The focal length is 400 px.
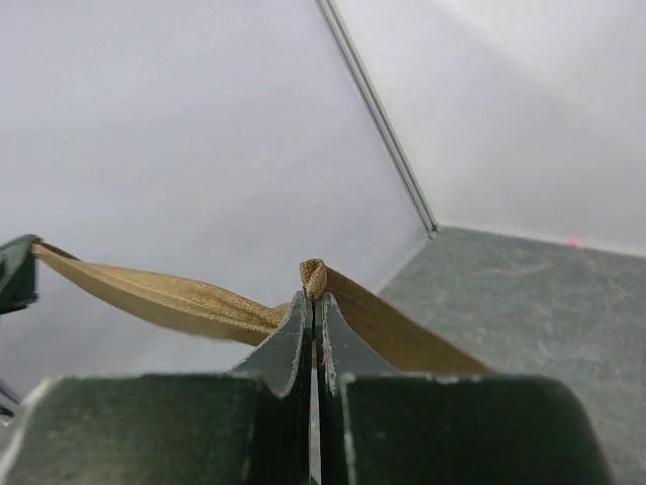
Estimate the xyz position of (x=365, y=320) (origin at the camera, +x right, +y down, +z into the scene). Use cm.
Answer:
(2.1, 3.6, 18.6)

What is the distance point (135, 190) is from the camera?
2.587ft

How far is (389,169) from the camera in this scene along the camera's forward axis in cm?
110.6

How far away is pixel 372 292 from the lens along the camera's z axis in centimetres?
106.7

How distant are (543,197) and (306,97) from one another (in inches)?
22.73

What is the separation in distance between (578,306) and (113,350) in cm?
91.6

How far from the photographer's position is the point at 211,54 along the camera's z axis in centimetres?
81.4

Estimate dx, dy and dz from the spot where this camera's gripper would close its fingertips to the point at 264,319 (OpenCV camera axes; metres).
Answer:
(-0.024, 0.015, 0.034)

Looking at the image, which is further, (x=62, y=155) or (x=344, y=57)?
(x=344, y=57)

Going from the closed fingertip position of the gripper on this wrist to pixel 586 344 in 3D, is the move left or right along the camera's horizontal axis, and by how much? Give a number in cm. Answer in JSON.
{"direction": "right", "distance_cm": 44.9}

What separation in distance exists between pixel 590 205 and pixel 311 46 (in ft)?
2.27

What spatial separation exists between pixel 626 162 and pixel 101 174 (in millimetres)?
945

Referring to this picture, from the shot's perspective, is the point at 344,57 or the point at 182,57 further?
the point at 344,57

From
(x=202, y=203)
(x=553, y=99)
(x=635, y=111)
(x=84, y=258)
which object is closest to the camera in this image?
(x=635, y=111)

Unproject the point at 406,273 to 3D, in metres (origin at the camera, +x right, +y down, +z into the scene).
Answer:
(0.228, 0.080, 1.058)

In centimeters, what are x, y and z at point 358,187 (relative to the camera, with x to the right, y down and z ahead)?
(10.2, -15.1, 106.4)

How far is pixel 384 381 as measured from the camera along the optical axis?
3.4 centimetres

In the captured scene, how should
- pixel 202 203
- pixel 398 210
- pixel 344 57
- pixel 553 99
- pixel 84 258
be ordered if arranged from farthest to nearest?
1. pixel 398 210
2. pixel 344 57
3. pixel 202 203
4. pixel 84 258
5. pixel 553 99

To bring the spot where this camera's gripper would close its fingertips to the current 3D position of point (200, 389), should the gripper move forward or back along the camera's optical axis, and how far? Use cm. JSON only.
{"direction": "back", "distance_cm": 11.5}

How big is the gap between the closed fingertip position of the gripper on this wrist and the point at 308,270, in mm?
12

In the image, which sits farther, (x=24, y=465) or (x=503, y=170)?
(x=503, y=170)

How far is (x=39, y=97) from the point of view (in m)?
0.69

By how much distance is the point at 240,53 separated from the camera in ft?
2.77

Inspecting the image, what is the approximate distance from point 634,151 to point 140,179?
2.920ft

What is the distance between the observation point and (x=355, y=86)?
100.3cm

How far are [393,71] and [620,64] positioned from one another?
46.2 cm

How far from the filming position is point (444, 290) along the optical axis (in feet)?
3.05
